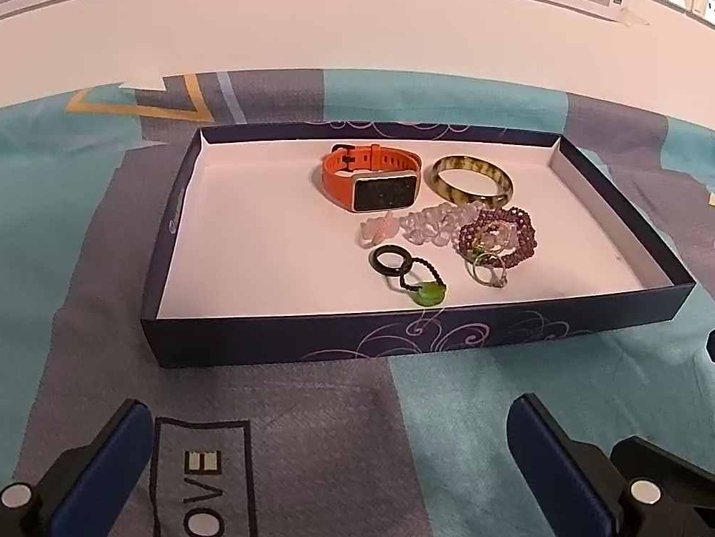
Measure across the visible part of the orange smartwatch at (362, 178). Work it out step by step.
True span ≈ 6.2 cm
Edges: (321, 178), (419, 178)
Apparent span = 419 - 321 = 98 px
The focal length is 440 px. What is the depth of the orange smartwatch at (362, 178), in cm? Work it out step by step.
Distance = focal length · true span / apparent span = 440 · 6.2 / 98 = 27.8 cm
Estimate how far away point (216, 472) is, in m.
0.152
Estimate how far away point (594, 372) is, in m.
0.189
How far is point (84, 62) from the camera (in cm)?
33.1
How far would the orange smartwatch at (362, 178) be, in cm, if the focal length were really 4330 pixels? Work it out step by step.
Distance = focal length · true span / apparent span = 4330 · 6.2 / 98 = 273.9 cm
